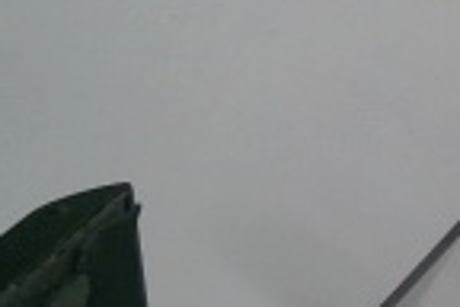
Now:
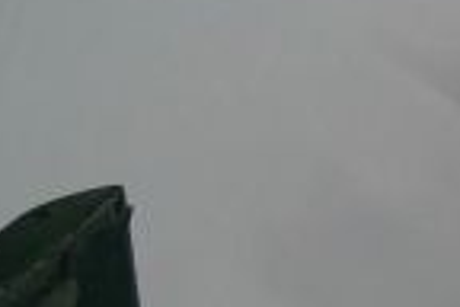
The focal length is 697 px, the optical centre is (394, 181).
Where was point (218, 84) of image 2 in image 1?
out of view
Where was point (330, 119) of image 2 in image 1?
out of view
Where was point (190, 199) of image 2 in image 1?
out of view
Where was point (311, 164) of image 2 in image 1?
out of view
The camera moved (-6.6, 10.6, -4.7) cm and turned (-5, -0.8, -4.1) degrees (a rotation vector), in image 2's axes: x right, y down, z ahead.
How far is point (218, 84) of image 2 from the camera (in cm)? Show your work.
Match in image 1: out of view, so can't triangulate
Depth ≈ 25.0 cm
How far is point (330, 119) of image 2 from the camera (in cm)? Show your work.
Match in image 1: out of view, so can't triangulate
Depth ≈ 24.0 cm
